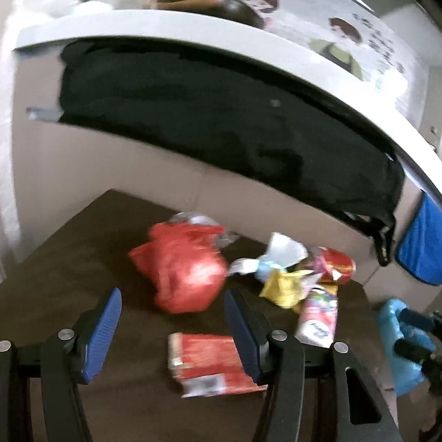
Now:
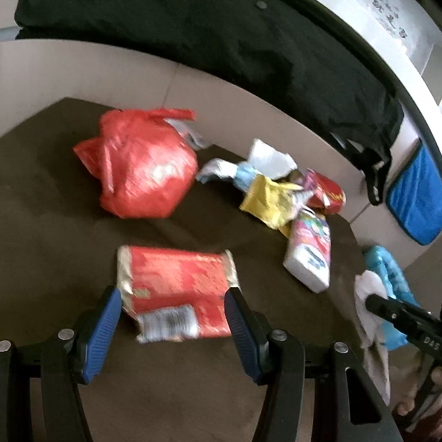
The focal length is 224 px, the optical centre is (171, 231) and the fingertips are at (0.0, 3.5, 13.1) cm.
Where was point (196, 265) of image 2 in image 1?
[227, 345]
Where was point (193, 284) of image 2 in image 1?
[225, 359]
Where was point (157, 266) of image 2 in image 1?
[198, 347]
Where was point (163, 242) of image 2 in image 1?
[202, 330]
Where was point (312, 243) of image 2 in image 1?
[318, 318]
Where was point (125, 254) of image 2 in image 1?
[174, 340]
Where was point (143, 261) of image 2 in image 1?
[188, 344]
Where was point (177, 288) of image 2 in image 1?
[212, 362]
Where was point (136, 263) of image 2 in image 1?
[183, 345]
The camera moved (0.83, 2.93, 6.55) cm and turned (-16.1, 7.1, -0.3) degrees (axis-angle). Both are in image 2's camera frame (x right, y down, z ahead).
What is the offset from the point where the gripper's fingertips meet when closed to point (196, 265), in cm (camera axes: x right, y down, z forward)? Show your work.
Same point in image 1: (227, 345)
Lens distortion: too large to triangulate
Estimated depth ≈ 15.8 cm
Right of the camera = (x − centre x) × depth ÷ focal length = (196 − 171) × 15.8 ÷ 224 = 1.8 cm
Down from the camera = (y − centre y) × depth ÷ focal length = (265 − 231) × 15.8 ÷ 224 = 2.4 cm
From the fingertips = (right, down, depth) − fingertips = (1.8, 2.4, 15.8) − (0.0, 3.5, 13.1) = (1.8, -1.1, 2.7) cm
Would the fingertips close on that exact spot? no
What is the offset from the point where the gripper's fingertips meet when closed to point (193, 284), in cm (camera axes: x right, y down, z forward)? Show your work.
Same point in image 1: (225, 359)
Lens distortion: too large to triangulate
Estimated depth ≈ 14.6 cm
Right of the camera ≈ 1.5 cm
Down from the camera ≈ 3.6 cm
From the fingertips = (right, down, depth) − fingertips = (1.5, 3.6, 14.6) − (0.0, 3.5, 13.1) = (1.5, 0.1, 1.5) cm
Would the fingertips close on that exact spot? maybe
